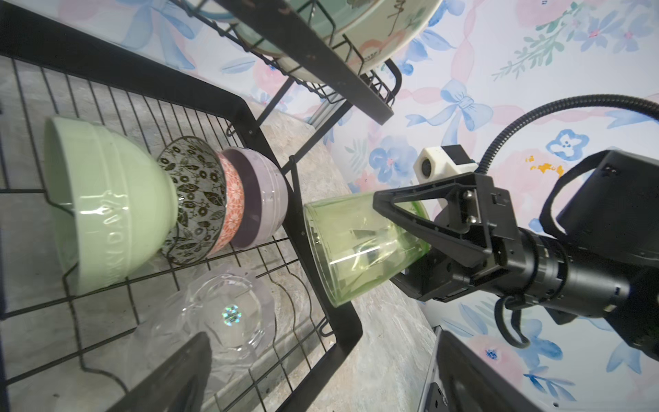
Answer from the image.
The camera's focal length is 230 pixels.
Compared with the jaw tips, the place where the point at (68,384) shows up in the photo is lower.
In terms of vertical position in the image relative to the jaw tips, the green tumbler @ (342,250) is further up.
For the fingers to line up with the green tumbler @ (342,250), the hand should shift 1.5 cm right.
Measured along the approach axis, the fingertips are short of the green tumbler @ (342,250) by 7.2 cm.
